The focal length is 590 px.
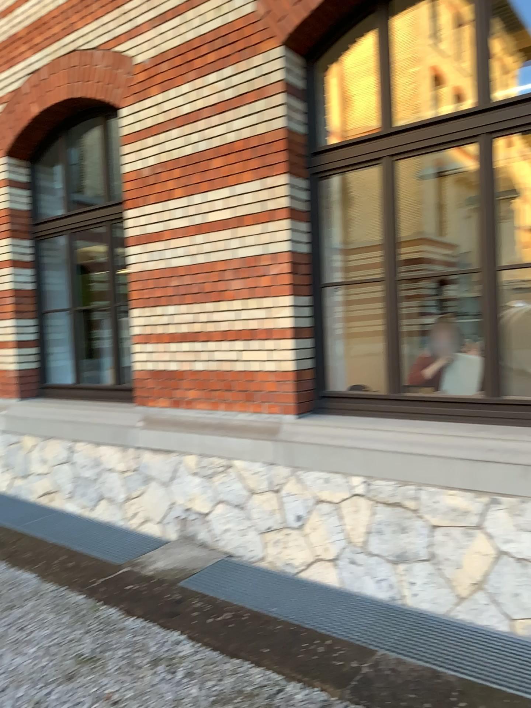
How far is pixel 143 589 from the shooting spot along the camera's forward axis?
348 cm

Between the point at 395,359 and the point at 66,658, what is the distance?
94.7 inches

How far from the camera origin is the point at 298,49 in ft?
12.5

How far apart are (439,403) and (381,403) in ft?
1.14

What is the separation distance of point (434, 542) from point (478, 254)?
1606 millimetres

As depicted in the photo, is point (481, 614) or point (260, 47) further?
point (260, 47)

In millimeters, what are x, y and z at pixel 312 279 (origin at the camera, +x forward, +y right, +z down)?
(3898, 320, -445)

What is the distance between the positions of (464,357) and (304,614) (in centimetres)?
188

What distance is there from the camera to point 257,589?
3.42m

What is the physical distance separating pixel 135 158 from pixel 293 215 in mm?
1561

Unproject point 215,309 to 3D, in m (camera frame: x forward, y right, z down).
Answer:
(4.15, -0.34, -0.26)

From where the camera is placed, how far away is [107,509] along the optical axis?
4.74 m

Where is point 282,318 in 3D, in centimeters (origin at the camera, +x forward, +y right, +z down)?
(383, 12, -18)

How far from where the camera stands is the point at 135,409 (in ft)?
15.3

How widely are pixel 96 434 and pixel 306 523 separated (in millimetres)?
2092

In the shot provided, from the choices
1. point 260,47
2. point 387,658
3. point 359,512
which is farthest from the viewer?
point 260,47

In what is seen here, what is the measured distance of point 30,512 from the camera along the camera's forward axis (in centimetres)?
477

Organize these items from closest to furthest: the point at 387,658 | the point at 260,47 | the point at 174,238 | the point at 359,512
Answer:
1. the point at 387,658
2. the point at 359,512
3. the point at 260,47
4. the point at 174,238

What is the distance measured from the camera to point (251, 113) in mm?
3885

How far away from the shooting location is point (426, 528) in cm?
318

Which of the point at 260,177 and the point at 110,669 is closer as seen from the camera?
the point at 110,669

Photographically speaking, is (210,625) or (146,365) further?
(146,365)

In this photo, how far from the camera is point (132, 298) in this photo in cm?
467
